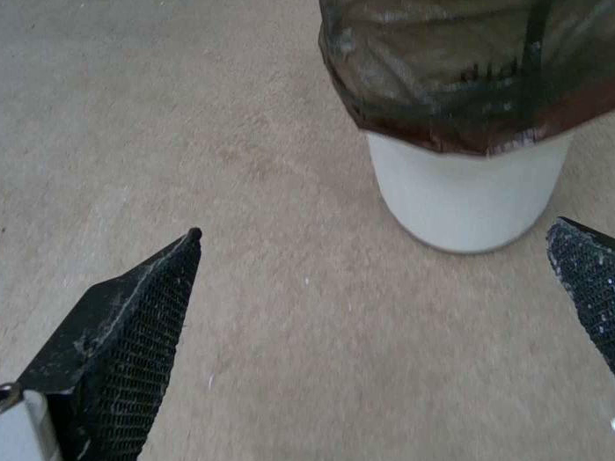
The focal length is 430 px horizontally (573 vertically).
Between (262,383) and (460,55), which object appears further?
(262,383)

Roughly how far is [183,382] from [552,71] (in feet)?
1.237

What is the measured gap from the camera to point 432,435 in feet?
1.190

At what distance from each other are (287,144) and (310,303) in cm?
20.0

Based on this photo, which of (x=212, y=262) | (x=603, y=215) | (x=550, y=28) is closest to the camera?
(x=550, y=28)

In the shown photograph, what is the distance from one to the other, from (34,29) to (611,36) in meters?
0.976

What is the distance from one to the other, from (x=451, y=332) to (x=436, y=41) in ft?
0.694

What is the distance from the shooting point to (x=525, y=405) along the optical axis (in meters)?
0.356

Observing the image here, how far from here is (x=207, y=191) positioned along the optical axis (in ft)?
1.864

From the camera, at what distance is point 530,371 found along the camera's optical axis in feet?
1.198

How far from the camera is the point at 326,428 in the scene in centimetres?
38.1

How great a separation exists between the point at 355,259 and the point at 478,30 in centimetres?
22.9

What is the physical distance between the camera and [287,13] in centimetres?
71.5

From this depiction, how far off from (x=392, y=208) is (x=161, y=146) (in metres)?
0.362

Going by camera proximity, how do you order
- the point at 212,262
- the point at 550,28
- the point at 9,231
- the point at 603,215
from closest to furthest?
the point at 550,28, the point at 603,215, the point at 212,262, the point at 9,231

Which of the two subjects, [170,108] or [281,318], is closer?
[281,318]

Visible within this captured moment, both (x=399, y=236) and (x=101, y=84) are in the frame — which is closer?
(x=399, y=236)

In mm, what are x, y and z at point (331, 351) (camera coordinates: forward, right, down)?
(406, 23, 85)

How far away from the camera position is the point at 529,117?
0.949 feet

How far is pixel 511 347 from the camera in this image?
375 mm

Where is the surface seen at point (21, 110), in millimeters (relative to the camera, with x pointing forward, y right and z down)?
(750, -482, -153)

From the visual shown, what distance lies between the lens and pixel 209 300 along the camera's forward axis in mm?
463

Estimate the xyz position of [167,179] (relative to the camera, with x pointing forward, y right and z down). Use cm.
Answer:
(59.7, -18.9, -5.3)
